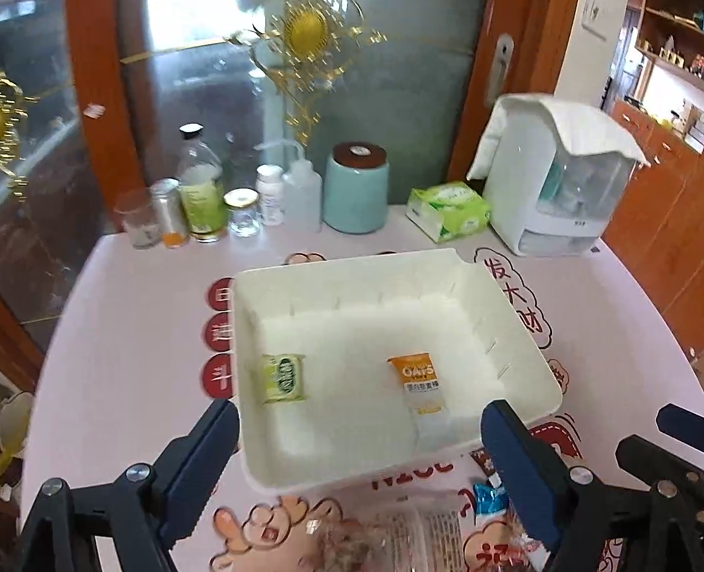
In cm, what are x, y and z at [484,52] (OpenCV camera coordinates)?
(23.4, -42.6, 47.2)

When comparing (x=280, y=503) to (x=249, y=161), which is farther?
(x=249, y=161)

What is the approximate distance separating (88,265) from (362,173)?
519 millimetres

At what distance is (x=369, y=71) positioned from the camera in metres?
0.493

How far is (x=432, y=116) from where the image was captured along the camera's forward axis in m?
0.579

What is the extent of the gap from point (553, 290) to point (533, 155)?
239 millimetres

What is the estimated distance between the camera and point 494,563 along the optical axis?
9.39 inches

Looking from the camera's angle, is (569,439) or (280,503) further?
(569,439)

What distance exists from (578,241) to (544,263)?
107 millimetres

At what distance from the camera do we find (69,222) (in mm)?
686

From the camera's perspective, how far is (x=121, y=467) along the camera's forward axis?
27.7 cm

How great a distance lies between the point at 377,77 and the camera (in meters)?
0.505

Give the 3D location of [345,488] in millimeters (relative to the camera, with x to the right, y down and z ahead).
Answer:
(-7, 203, 298)

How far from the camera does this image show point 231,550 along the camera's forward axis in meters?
0.239

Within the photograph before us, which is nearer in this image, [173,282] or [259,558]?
[259,558]

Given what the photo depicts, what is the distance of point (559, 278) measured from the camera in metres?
0.555

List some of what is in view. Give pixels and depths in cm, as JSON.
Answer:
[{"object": "orange-and-white oat bar", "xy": [422, 392], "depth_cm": 36.4}, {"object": "white dispenser", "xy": [557, 182], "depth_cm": 48.1}, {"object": "white tray", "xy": [524, 358], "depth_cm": 34.8}, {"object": "small green snack packet", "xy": [284, 378], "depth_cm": 36.2}, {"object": "teal canister", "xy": [357, 187], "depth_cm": 51.7}, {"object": "green tissue pack", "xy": [450, 212], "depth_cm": 55.2}]

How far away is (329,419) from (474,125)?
57.8 centimetres
